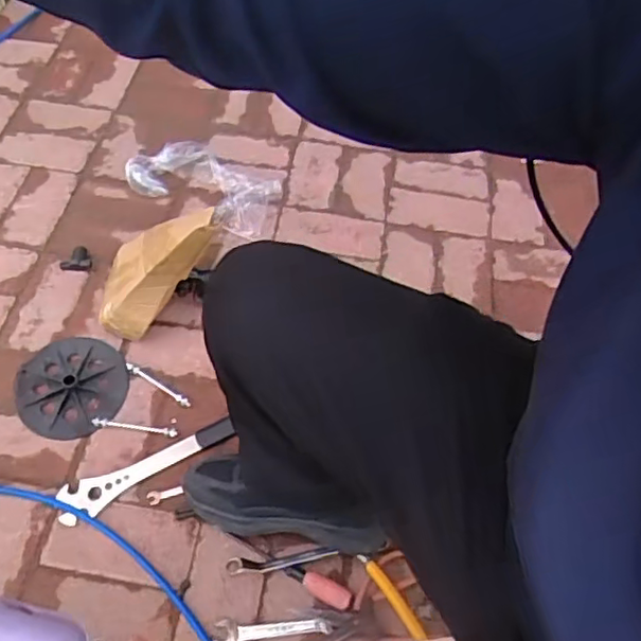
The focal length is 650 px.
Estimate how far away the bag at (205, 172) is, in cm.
122.7
